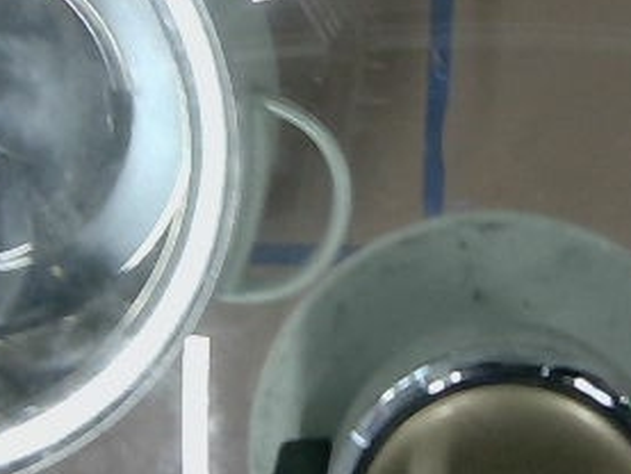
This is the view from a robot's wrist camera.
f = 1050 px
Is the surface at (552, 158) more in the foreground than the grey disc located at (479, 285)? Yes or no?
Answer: No.
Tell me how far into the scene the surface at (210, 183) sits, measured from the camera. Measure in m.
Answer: Along the camera's viewing axis, the surface at (210, 183) is 0.325 meters out.
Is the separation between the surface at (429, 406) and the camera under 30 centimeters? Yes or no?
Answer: Yes.
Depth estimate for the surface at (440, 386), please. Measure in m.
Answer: Seen from the camera, the surface at (440, 386) lies at a depth of 0.131 meters.
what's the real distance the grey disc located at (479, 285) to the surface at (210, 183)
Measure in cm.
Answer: The vector from the grey disc located at (479, 285) to the surface at (210, 183) has a length of 18.8 centimeters.
